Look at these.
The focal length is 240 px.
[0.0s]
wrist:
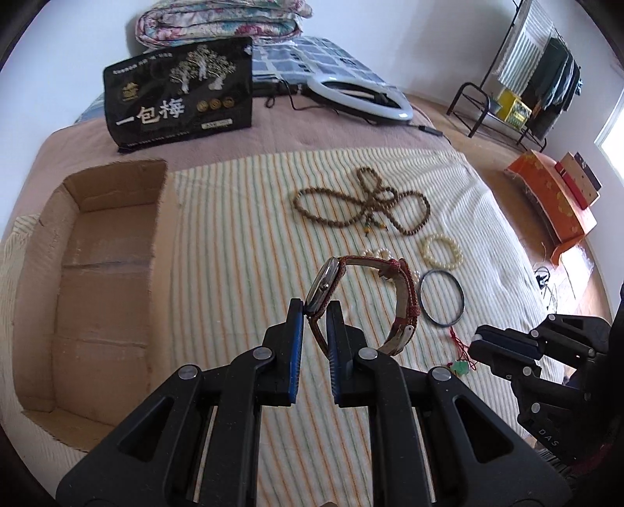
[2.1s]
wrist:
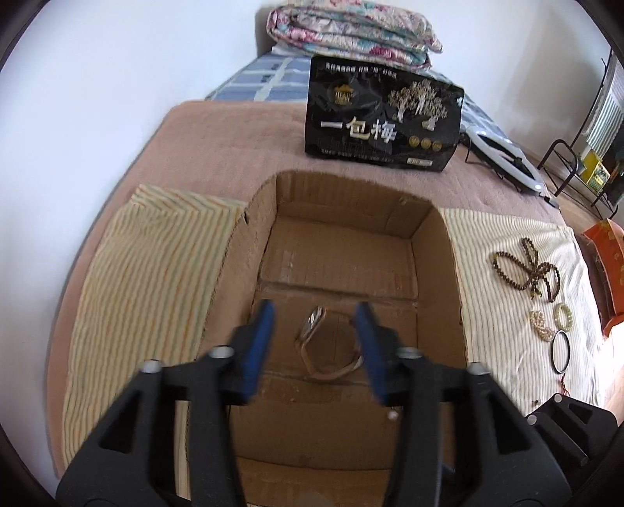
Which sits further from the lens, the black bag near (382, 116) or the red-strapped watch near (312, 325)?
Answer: the black bag
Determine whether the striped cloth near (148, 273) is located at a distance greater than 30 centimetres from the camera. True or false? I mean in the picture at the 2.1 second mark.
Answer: false
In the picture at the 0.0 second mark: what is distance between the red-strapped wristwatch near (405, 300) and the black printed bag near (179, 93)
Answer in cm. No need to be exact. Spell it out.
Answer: thirty-seven centimetres
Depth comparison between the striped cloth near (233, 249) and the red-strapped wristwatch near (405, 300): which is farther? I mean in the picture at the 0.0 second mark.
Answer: the striped cloth
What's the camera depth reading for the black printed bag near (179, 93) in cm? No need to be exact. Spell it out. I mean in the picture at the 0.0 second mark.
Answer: twenty-six centimetres
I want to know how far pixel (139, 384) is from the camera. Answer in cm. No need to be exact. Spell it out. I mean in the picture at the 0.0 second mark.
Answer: fourteen centimetres
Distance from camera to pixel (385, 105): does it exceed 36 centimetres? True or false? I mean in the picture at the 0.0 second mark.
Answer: true
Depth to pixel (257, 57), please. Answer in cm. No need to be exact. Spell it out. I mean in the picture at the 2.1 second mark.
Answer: seventy-seven centimetres
